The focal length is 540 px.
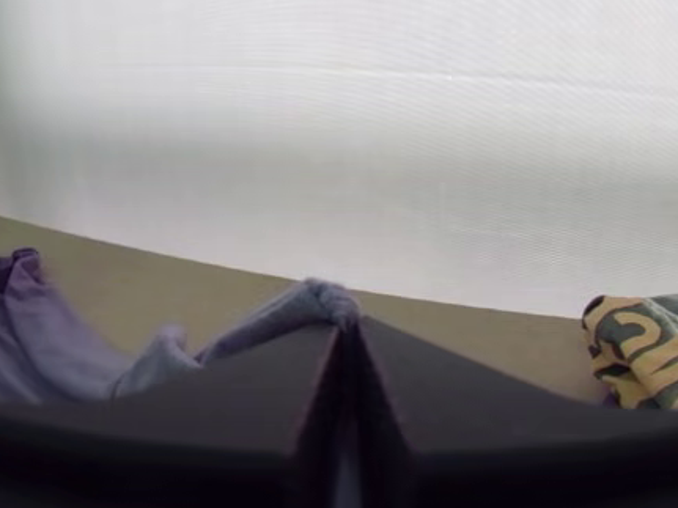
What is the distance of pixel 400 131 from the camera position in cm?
51.3

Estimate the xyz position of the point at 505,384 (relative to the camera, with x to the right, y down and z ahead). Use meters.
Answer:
(0.020, 0.016, 0.061)

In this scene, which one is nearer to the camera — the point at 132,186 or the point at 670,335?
the point at 670,335

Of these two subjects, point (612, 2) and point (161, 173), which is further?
point (161, 173)

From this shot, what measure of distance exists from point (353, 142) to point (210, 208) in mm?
195

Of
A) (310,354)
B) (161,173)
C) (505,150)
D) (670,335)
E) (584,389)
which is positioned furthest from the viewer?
(161,173)

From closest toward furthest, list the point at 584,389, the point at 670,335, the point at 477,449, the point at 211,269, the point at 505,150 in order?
the point at 477,449 < the point at 670,335 < the point at 584,389 < the point at 505,150 < the point at 211,269

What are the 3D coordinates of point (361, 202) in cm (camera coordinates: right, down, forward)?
(2.3, -5.4, 56.0)

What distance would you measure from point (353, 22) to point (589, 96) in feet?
0.763

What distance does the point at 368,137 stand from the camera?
524 millimetres

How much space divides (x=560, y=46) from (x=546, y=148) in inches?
3.91

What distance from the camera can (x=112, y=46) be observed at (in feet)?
1.807

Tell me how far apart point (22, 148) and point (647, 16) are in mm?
782

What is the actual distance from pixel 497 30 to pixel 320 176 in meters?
0.233

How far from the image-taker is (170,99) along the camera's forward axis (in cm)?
56.4

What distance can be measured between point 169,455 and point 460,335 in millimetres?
446

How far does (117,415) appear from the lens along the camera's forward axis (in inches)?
1.82

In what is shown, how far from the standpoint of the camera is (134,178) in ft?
2.069

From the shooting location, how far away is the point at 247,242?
2.047 ft

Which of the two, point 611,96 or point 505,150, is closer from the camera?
point 611,96

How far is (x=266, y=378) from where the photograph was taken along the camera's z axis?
0.066 metres

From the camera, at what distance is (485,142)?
495 millimetres

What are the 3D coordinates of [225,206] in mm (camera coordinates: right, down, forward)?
(-130, -53, 610)
